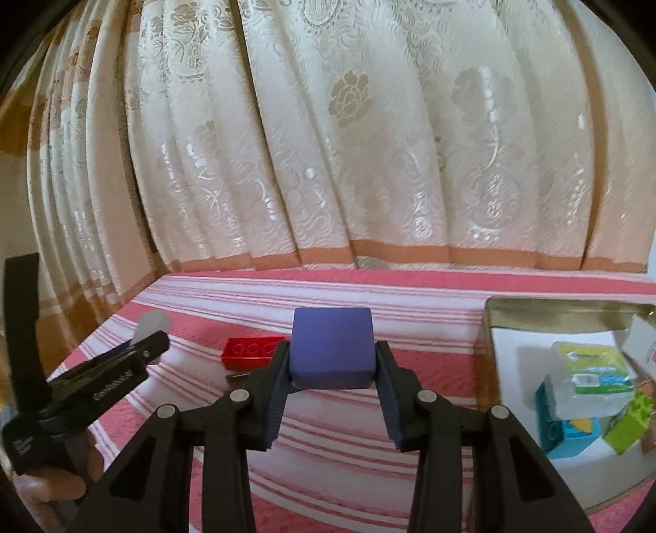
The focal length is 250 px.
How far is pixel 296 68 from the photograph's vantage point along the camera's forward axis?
26.8cm

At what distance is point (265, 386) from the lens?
0.082 metres

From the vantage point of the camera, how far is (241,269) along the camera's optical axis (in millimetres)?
475

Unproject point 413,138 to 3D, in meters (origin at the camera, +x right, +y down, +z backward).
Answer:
(0.105, -0.185, -0.272)

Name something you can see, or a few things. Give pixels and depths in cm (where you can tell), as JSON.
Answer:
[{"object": "metal tin", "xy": [487, 369], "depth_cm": 14.6}, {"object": "clear packet", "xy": [591, 381]}, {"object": "red brick", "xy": [250, 351], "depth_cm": 23.2}, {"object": "lime-green brick", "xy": [629, 422]}, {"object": "teal brick", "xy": [567, 436]}, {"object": "purple block", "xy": [331, 349], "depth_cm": 10.9}]

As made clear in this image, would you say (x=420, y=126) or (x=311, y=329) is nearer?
(x=311, y=329)

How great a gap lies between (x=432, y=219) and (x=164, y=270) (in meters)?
0.620

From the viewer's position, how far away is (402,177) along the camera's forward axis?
0.309 meters

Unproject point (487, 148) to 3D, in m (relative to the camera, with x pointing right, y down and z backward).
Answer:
(0.210, -0.181, -0.255)

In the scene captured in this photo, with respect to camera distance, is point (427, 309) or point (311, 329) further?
point (427, 309)

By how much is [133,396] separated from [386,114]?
0.466 meters

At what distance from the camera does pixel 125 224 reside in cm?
42.5

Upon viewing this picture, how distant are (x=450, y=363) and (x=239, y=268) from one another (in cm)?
41.0

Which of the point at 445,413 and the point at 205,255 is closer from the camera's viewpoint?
the point at 445,413

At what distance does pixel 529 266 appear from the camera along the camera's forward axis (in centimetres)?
31.9

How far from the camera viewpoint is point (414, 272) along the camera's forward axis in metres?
0.369

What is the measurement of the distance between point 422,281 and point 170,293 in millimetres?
465

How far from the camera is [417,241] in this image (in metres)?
0.357
